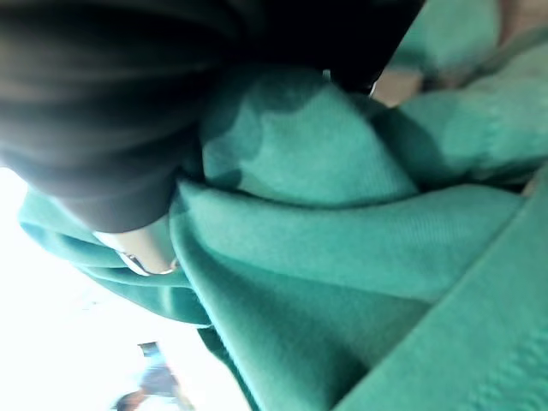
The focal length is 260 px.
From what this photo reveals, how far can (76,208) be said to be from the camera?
80 millimetres

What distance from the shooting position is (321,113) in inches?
2.61

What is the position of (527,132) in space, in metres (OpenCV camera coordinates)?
(0.084, -0.027, 0.082)

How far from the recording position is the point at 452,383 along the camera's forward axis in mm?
50

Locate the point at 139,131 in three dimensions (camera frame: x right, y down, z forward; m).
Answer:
(-0.031, -0.020, 0.062)

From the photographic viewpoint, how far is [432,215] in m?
0.063

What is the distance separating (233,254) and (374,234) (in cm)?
3.8

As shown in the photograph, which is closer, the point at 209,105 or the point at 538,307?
the point at 538,307

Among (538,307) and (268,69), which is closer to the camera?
(538,307)

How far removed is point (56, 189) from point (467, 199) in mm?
108

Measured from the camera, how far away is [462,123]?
7.3 cm

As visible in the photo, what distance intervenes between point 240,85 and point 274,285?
5.6cm

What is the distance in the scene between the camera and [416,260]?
6.2 cm

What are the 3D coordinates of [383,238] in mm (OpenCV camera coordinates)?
(28, 6, 63)

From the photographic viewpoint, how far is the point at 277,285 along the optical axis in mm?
70

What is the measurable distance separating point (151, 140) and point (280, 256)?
0.145 feet

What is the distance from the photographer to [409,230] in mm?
63

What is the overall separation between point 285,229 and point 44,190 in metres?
0.067

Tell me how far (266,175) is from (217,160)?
0.015m

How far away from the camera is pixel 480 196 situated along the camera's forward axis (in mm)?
65
